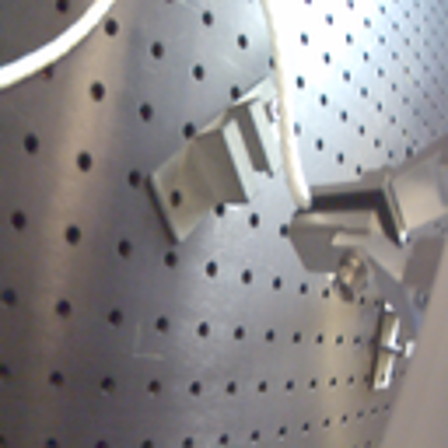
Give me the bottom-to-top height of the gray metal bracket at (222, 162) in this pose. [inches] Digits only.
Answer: 1.1
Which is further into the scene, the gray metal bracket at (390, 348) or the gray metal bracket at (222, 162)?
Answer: gray metal bracket at (390, 348)
